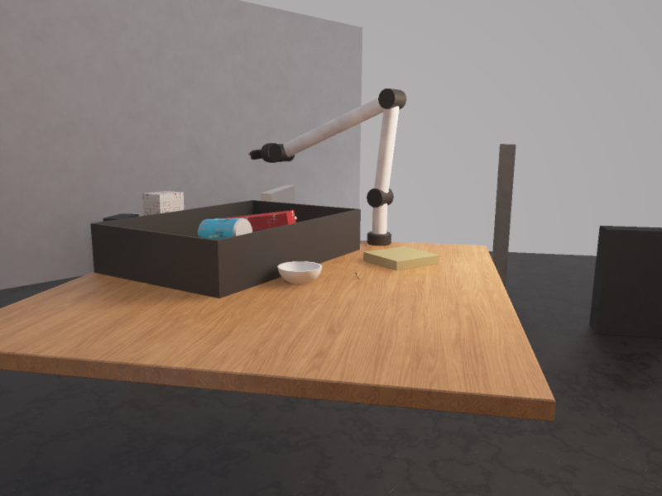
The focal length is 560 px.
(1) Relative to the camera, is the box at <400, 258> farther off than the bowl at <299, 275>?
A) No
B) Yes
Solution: B
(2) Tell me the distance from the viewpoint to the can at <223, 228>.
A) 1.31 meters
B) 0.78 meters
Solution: A
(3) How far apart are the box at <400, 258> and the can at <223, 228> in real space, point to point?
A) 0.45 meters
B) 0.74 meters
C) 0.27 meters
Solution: A
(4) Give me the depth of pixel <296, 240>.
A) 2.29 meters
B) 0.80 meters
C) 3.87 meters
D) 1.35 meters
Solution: D
